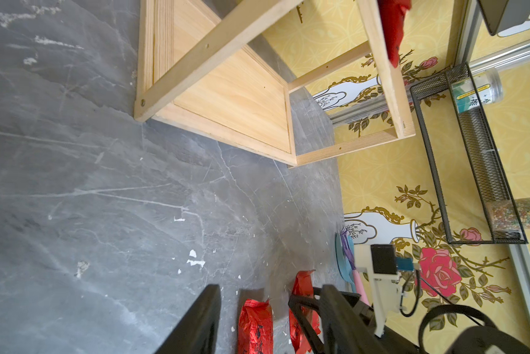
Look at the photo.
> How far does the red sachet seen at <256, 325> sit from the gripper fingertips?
about 20.3 centimeters
